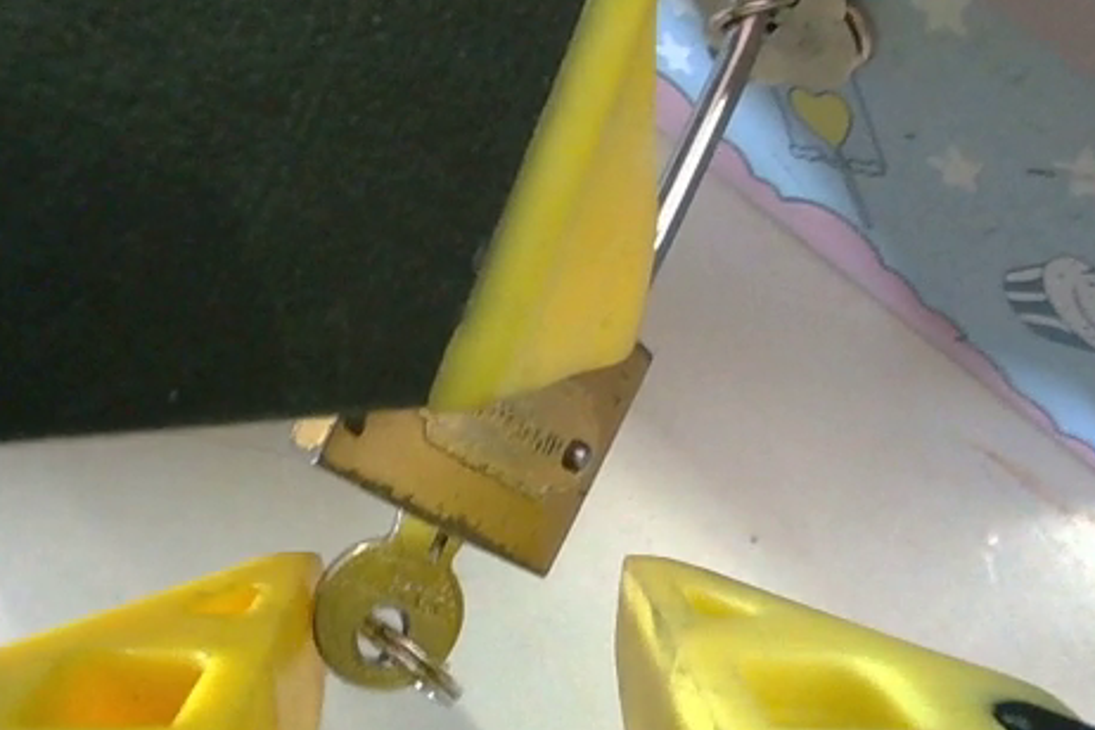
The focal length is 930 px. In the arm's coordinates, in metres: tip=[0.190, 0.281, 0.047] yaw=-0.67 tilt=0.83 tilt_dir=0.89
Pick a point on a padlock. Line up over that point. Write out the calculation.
Padlock: at (503, 453)
Spot straight below the gripper: (475, 600)
Offset right in the image ≈ 0.003 m
Offset up in the image ≈ 0.014 m
Image right, in the arm's axes = (cos(yaw), sin(yaw)) = (cos(-0.67), sin(-0.67)) = (0.784, -0.621)
Image up, in the arm's axes = (-sin(yaw), cos(yaw)) = (0.621, 0.784)
Move = offset right × image right + offset up × image up = 0.003 × (0.784, -0.621) + 0.014 × (0.621, 0.784) = (0.011, 0.009) m
New position = tip + move = (0.190, 0.281) + (0.011, 0.009) = (0.201, 0.290) m
Distance to move = √(0.011² + 0.009²) = 0.014 m
Lined up already (within 0.02 m)? 0.014 < 0.02, so yes
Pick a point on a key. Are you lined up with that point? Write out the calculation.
Key: at (389, 607)
Spot straight below the gripper: (475, 600)
Offset right in the image ≈ -0.008 m
Offset up in the image ≈ -0.001 m
Image right, in the arm's axes = (cos(yaw), sin(yaw)) = (cos(-0.67), sin(-0.67)) = (0.784, -0.621)
Image up, in the arm's axes = (-sin(yaw), cos(yaw)) = (0.621, 0.784)
Move = offset right × image right + offset up × image up = -0.008 × (0.784, -0.621) + (-0.001) × (0.621, 0.784) = (-0.007, 0.004) m
New position = tip + move = (0.190, 0.281) + (-0.007, 0.004) = (0.183, 0.285) m
Distance to move = √((-0.007)² + 0.004²) = 0.008 m
Lined up (within 0.02 m)? 0.008 < 0.02, so yes
